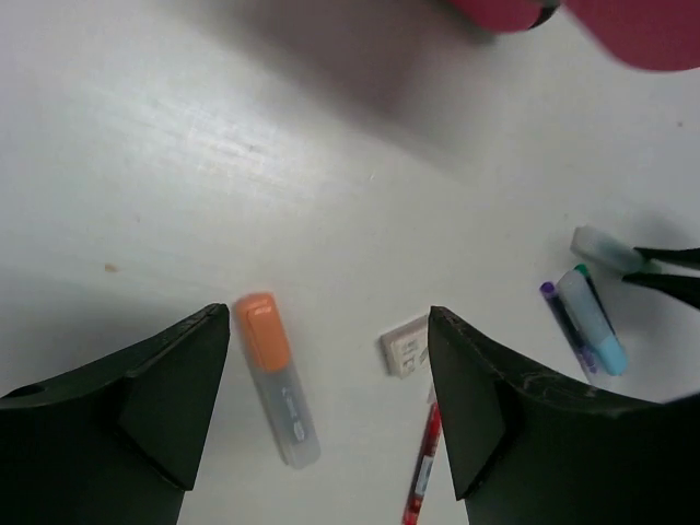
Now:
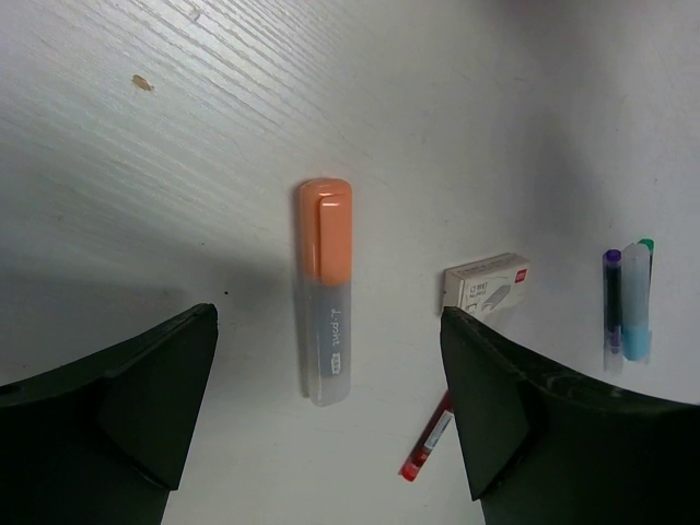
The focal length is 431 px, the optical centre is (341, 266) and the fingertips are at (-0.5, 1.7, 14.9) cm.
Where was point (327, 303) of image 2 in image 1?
[277, 385]
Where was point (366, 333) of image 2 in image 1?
[327, 401]
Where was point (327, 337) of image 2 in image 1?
[285, 412]
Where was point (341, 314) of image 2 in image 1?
[292, 391]
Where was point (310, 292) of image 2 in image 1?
[263, 380]
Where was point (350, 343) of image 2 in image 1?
[310, 414]
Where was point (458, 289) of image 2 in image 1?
[391, 351]
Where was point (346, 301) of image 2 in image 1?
[294, 381]
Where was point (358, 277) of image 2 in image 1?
[302, 360]
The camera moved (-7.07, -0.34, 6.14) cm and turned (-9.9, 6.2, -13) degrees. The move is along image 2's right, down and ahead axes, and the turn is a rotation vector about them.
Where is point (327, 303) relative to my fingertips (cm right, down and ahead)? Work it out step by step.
In image 1: (277, 385)
Lens distortion: small
Without the rotation = (277, 385) rotated by (9.9, -6.2, 13) degrees = (214, 288)
Disparity in x = 214 - 327 = -113 px
Pixels from centre = 214 - 341 = -127 px
Depth = (focal length * move right - pixels from centre * move ahead) / disparity = (431 * (-7.07) - (-127) * 6.14) / (-113) = (-3047.17 - (-779.78)) / (-113) = -2267.39 / (-113) = 20.1 cm
Right of the camera = (x - centre x) * depth / focal length = (327 - 341) * 20.1 / 431 = -0.7 cm
Down from the camera = (y - centre y) * depth / focal length = (303 - 266) * 20.1 / 431 = 1.7 cm
Offset = (right, down, depth) - fingertips = (-0.7, 1.7, 20.1) - (-0.5, 1.7, 14.9) = (-0.2, 0.0, 5.2) cm
Between the fingers? no
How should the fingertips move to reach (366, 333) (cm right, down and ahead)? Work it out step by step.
In image 1: (327, 401)
Lens distortion: small
Without the rotation = (327, 401) rotated by (9.9, -6.2, 13) degrees = (260, 313)
Disparity in x = 260 - 366 = -106 px
Pixels from centre = 260 - 341 = -81 px
Depth = (focal length * move right - pixels from centre * move ahead) / disparity = (431 * (-7.07) - (-81) * 6.14) / (-106) = (-3047.17 - (-497.34)) / (-106) = -2549.83 / (-106) = 24.1 cm
Right of the camera = (x - centre x) * depth / focal length = (366 - 341) * 24.1 / 431 = 1.4 cm
Down from the camera = (y - centre y) * depth / focal length = (333 - 266) * 24.1 / 431 = 3.7 cm
Offset = (right, down, depth) - fingertips = (1.4, 3.7, 24.1) - (-0.5, 1.7, 14.9) = (1.9, 2.0, 9.2) cm
Between the fingers? no
